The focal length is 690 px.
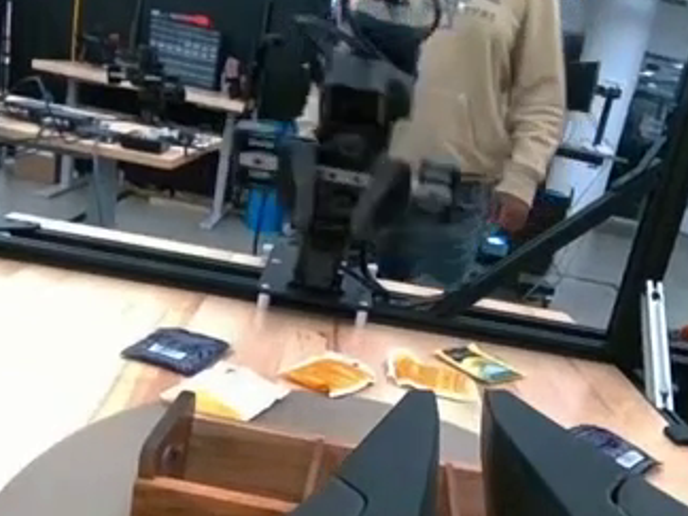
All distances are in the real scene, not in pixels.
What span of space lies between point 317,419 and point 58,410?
181mm

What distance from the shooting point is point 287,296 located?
75.4 centimetres

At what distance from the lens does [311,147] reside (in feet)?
1.786

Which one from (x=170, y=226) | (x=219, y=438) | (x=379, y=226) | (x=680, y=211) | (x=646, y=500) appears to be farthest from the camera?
(x=170, y=226)

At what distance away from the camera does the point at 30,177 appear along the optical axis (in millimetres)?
3858

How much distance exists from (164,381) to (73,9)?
13.203 ft

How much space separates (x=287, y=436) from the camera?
394 millimetres

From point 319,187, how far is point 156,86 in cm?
227.9

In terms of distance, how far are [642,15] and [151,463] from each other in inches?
196.39

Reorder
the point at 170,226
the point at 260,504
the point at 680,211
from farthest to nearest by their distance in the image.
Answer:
the point at 170,226, the point at 680,211, the point at 260,504

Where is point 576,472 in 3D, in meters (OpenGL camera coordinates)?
(0.025, -0.023, -0.072)

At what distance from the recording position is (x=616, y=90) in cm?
441.3

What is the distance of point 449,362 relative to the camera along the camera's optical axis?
686mm

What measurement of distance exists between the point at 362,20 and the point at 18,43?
13.313 feet

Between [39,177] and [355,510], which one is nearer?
[355,510]

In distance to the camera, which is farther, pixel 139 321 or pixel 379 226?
pixel 139 321

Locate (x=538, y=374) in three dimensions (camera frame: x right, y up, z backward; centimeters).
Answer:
(20.4, -12.2, -69.9)

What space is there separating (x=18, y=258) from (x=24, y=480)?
415 mm

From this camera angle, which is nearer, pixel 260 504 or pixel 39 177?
pixel 260 504

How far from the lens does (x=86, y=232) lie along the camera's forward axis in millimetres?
835

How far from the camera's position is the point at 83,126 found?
82.78 inches

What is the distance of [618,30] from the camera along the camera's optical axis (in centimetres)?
456.7

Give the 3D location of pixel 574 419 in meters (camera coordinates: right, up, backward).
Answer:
(0.212, -0.148, -0.607)
